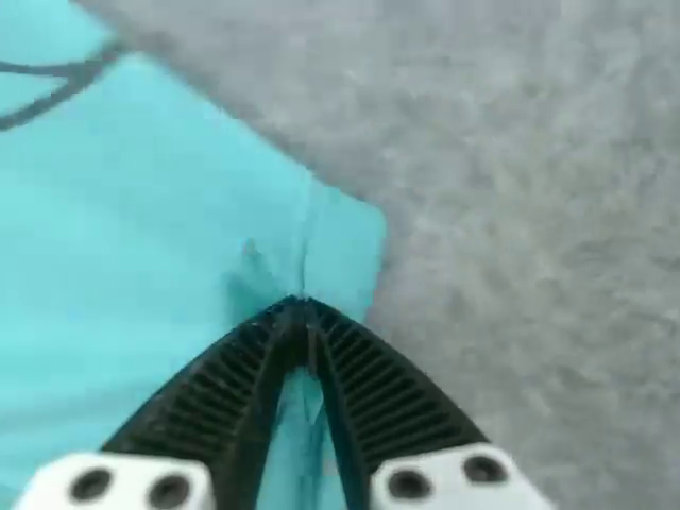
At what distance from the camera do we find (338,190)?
12.0 cm

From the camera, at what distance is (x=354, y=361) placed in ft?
0.35

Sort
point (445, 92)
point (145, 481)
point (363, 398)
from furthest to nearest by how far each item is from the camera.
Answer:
1. point (445, 92)
2. point (363, 398)
3. point (145, 481)

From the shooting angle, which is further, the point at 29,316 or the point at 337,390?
the point at 29,316

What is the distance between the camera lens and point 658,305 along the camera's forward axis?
0.14 m

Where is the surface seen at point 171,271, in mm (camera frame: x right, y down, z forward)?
(-41, 6, 122)

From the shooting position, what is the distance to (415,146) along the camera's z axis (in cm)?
11.9

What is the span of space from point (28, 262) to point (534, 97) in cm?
13.0

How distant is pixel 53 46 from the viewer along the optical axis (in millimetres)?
108

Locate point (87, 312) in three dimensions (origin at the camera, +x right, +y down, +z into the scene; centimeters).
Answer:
(-6.3, 1.6, 12.3)

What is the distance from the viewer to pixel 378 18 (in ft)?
0.36

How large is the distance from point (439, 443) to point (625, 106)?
94 mm

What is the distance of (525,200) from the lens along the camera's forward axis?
12.4 cm

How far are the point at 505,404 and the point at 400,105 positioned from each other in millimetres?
90

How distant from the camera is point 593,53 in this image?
4.52 inches

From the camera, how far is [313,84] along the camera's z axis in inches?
4.47

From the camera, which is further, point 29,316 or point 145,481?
point 29,316

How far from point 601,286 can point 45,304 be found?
0.15m

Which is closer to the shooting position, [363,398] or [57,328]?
[363,398]

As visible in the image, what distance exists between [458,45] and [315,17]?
34 mm

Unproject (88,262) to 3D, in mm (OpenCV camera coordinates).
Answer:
(-60, 3, 120)

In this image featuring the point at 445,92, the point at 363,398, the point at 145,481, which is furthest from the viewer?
the point at 445,92

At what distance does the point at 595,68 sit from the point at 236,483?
120mm
